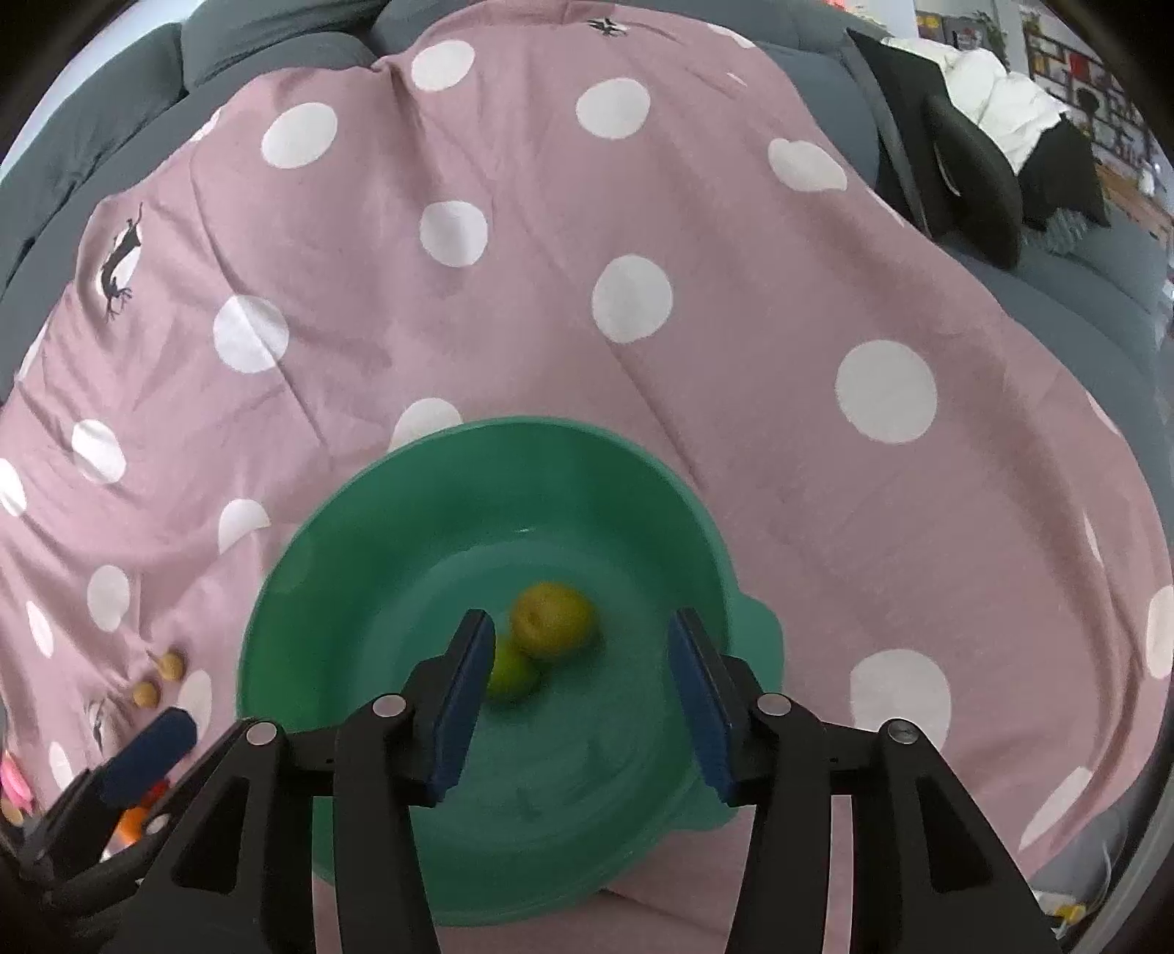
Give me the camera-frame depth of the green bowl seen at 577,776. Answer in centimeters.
16.9 centimeters
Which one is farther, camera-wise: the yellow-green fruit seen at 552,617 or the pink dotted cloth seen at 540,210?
the pink dotted cloth
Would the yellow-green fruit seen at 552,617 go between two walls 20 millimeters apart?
no
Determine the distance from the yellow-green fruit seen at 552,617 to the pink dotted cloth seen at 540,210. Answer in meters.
0.323 meters
